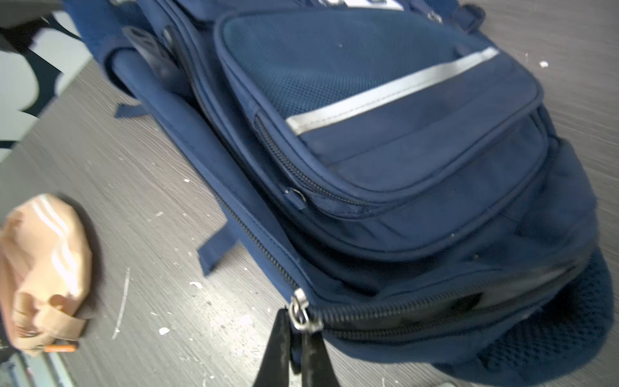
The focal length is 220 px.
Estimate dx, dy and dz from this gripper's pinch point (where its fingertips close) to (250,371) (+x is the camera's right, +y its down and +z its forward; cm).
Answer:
(-4.6, 11.8, 12.8)

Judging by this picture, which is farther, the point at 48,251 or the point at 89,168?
the point at 89,168

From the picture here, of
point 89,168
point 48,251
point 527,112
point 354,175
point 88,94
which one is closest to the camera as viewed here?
point 354,175

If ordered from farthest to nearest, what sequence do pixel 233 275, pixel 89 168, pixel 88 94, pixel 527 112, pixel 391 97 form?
pixel 88 94 → pixel 89 168 → pixel 233 275 → pixel 527 112 → pixel 391 97

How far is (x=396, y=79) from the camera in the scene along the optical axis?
14.4 cm

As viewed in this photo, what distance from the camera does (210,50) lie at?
0.13 meters

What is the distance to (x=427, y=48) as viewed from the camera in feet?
0.56

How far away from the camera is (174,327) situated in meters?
0.25

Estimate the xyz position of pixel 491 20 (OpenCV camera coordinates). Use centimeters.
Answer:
(24.4, -20.7, 27.3)

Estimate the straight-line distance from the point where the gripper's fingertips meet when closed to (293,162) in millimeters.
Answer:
67

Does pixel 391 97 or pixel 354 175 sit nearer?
pixel 354 175

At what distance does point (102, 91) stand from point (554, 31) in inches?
27.47

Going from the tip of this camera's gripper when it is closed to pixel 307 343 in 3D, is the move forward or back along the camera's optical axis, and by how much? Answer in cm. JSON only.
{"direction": "back", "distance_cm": 2.3}

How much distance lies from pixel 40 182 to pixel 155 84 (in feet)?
1.52

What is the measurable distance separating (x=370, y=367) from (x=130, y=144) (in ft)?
1.44

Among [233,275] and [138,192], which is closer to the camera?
[233,275]

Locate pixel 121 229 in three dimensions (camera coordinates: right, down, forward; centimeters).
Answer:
(-25.3, 4.6, 31.2)

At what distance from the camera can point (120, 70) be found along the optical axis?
0.420 feet

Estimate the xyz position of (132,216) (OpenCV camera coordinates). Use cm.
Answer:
(-23.9, 2.8, 31.4)

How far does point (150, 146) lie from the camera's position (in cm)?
34.5

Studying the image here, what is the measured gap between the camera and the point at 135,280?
0.28 m

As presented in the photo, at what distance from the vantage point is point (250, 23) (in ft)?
0.45

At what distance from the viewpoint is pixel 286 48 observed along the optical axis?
0.14 m

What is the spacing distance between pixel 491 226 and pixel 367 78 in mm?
140

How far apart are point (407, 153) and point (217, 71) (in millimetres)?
119

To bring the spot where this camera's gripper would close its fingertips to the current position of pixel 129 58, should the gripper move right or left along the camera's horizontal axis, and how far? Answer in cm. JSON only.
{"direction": "left", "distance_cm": 9.9}

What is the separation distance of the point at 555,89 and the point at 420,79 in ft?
0.69
